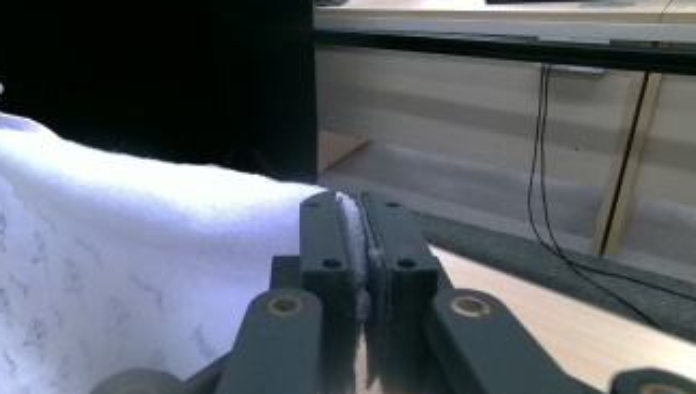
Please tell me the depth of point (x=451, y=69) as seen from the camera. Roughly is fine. Around 1.51 m
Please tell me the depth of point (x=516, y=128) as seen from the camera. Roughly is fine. Around 1.49 m
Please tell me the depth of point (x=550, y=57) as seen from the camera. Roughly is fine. Around 0.98 m
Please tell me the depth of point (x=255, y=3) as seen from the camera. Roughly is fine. Around 1.42 m
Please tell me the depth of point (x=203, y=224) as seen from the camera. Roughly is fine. Around 0.13 m
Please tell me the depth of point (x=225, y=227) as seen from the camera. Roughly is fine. Around 0.13 m
